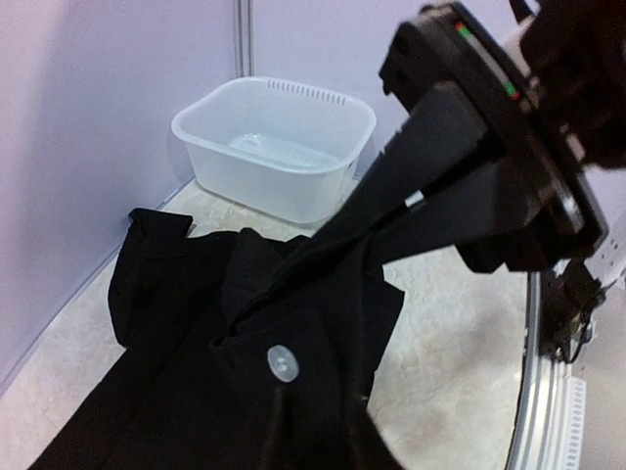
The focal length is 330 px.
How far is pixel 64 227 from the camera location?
416 millimetres

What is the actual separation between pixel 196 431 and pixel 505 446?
420mm

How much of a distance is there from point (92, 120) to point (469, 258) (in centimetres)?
50.7

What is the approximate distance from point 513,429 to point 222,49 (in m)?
0.854

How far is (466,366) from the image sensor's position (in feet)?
1.411

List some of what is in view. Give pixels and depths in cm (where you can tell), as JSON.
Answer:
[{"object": "black cloth", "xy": [196, 323], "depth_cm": 44.7}, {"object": "pale button", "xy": [281, 364]}]

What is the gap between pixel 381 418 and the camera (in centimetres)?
38.1

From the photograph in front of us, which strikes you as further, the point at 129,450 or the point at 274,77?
the point at 274,77

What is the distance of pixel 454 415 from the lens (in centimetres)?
38.0

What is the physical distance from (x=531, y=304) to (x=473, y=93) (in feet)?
1.899

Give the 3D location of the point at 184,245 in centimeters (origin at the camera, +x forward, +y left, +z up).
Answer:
(52.5, 20.9, -2.4)

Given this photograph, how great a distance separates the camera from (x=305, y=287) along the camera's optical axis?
10.1cm

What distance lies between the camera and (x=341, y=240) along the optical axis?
9.5 cm

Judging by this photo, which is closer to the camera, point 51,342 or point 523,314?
point 51,342

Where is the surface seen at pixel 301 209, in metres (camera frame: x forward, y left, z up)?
(0.560, 0.015, 0.036)

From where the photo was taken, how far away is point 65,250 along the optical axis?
0.429 metres

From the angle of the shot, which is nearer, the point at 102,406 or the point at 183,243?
the point at 102,406

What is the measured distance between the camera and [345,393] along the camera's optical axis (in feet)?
0.261
